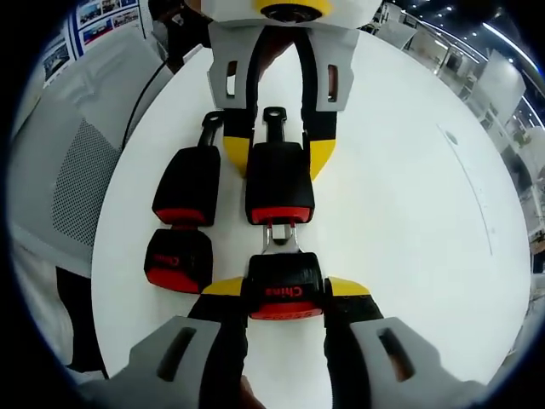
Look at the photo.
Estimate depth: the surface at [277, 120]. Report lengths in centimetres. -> About 17.3 cm.
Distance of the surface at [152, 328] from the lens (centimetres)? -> About 9.9 cm.
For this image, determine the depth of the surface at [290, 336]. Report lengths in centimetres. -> About 10.9 cm.
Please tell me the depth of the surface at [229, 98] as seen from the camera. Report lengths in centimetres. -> About 10.3 cm.
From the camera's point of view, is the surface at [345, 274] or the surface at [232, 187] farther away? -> The surface at [232, 187].
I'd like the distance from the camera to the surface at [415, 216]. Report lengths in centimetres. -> About 16.1 cm.
